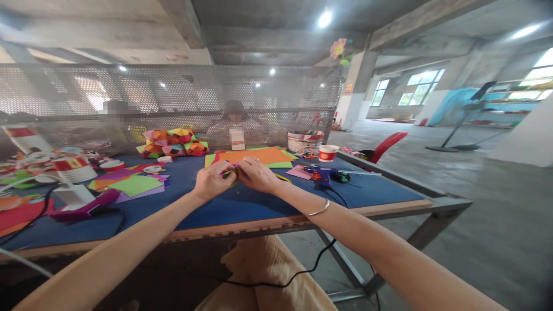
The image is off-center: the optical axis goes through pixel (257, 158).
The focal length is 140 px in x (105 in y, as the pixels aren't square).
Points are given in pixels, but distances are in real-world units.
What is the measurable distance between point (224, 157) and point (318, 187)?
16.31 inches

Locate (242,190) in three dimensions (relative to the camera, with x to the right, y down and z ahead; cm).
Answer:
(-4.1, 11.9, 37.9)

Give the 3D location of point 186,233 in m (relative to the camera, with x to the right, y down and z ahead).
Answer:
(-0.131, 0.186, 0.255)

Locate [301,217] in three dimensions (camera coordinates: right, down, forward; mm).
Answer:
(93, 162, 281)

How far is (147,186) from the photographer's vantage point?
1.352 feet

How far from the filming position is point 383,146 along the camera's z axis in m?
1.104

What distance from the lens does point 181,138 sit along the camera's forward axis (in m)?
0.618

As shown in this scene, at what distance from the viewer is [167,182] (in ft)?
1.429

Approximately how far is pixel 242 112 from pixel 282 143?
687 millimetres

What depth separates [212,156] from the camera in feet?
2.137

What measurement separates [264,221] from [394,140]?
1379mm

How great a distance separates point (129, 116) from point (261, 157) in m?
1.219

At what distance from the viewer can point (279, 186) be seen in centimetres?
30.4

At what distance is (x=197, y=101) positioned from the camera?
6117 mm

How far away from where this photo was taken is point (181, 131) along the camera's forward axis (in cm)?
60.8

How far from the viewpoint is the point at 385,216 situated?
0.306 metres

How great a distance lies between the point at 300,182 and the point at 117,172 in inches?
26.87
